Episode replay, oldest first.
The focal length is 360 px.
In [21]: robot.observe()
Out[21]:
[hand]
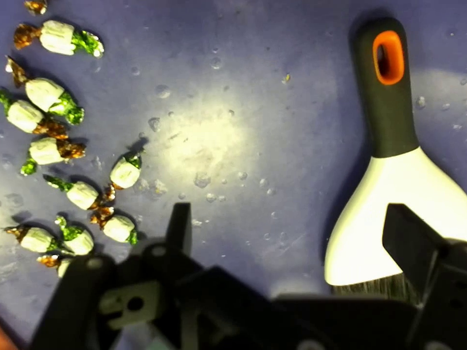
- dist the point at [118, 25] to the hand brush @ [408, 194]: 0.266 m
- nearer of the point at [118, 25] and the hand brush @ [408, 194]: the point at [118, 25]
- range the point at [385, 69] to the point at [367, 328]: 0.228 m
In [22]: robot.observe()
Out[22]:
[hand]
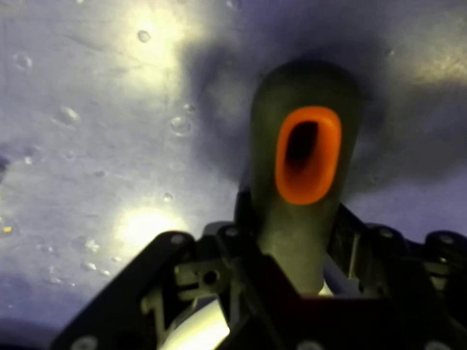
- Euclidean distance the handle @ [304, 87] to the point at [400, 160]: 0.066 m
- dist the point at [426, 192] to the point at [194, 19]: 0.127 m
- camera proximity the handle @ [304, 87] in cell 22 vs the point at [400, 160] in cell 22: the handle @ [304, 87] in cell 22
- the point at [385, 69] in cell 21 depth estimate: 0.267 m
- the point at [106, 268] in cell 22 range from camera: 0.210 m
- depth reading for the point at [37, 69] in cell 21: 0.265 m
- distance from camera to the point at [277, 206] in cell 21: 0.330 m
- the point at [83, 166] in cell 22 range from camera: 0.162 m
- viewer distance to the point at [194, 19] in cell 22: 0.121 m
